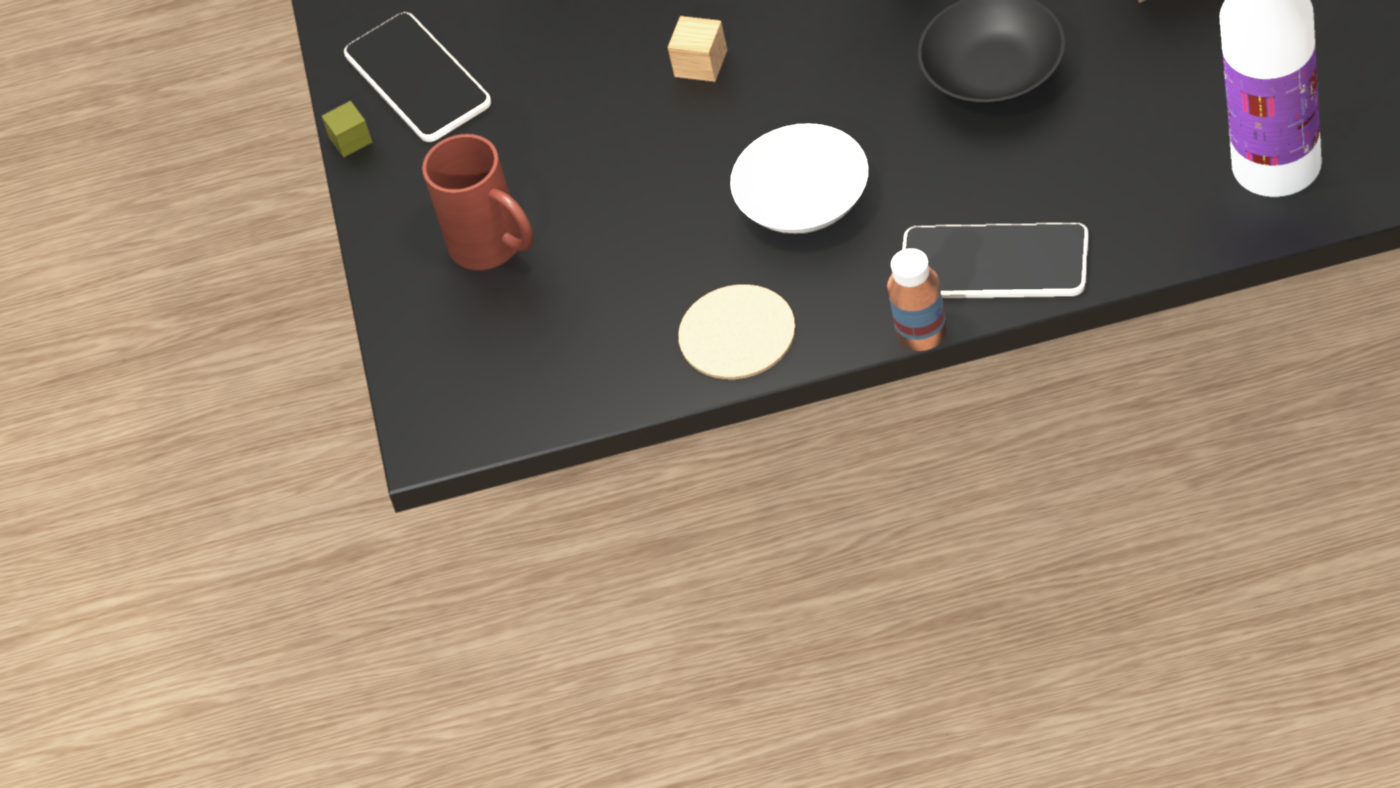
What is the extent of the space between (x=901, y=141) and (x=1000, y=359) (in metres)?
0.735

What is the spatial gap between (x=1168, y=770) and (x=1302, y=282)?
2.028 ft

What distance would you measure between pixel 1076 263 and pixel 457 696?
38.20 inches

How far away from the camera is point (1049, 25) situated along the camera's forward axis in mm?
3523

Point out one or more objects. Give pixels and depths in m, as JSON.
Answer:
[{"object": "bottle", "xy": [916, 301], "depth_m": 3.299}, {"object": "bowl", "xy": [799, 178], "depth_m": 3.484}]

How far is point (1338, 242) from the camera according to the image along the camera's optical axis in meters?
3.351

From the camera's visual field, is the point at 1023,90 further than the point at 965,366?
No

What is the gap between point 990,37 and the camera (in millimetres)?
3550

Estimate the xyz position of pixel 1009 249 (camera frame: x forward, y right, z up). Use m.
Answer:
(3.391, 0.264, 0.123)

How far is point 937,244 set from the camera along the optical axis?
340.7cm

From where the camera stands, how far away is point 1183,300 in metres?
3.366

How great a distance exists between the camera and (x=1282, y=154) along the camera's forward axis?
334.9 centimetres

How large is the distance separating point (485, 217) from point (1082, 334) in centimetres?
96.9

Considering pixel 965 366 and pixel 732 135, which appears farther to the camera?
pixel 965 366

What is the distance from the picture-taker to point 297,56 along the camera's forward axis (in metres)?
4.633

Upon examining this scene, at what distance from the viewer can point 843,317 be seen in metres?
3.385

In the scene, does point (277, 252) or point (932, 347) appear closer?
point (932, 347)

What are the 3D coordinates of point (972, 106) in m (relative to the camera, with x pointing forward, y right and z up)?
(3.509, 0.240, 0.254)
